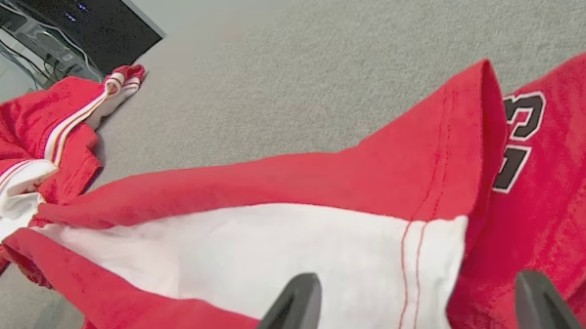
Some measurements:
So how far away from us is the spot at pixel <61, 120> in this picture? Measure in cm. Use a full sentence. In this image, the depth of the spot at pixel <61, 120> is roughly 52.1 centimetres.
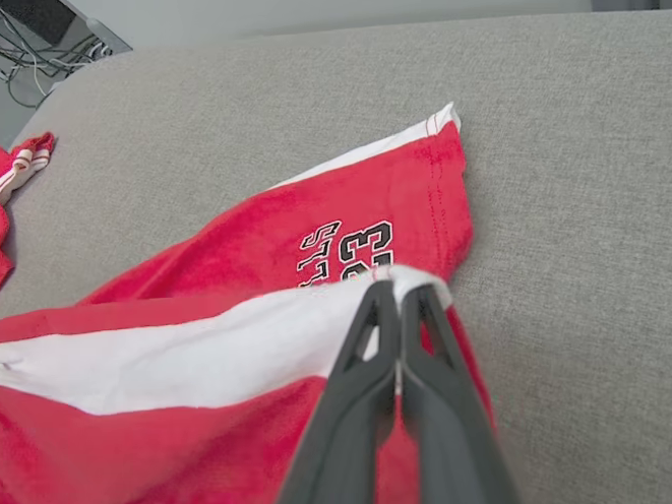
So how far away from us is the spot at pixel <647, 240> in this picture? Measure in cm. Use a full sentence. In this image, the depth of the spot at pixel <647, 240> is roughly 22.4 centimetres.
